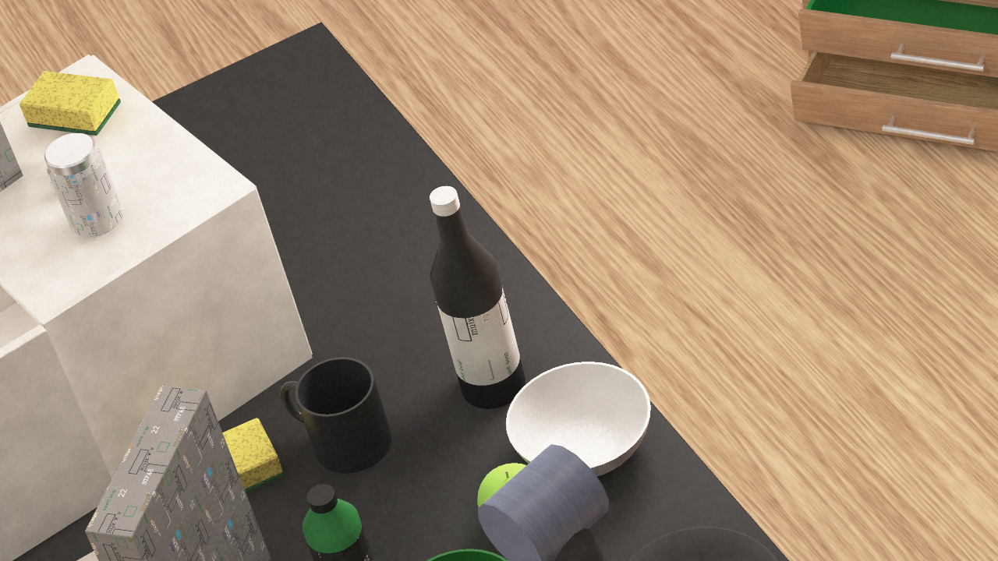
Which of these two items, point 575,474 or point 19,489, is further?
point 19,489

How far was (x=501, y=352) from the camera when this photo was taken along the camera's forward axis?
8.902ft

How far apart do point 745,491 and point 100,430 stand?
1.290 m

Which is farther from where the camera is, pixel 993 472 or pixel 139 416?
pixel 993 472

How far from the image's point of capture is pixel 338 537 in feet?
8.283

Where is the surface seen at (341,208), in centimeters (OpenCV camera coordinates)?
(-20.1, -9.2, 306.6)

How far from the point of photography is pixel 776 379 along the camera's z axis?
3849mm

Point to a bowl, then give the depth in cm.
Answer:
[581, 414], 272.3 cm

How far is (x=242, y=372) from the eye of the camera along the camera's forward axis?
2817 mm

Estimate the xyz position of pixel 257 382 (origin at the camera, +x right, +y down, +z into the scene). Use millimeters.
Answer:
(-286, 122, 2841)

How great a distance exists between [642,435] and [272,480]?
43.7 cm

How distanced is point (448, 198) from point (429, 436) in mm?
318

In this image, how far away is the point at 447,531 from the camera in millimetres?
2644

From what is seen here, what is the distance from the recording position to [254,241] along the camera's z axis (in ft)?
8.952

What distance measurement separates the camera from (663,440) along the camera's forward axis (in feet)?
8.801

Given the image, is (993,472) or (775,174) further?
(775,174)

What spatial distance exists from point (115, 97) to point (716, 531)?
88.6cm

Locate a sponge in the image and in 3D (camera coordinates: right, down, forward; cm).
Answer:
[70,103], at (-50.2, -20.8, 280.8)

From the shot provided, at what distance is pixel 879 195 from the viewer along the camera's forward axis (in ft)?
13.491
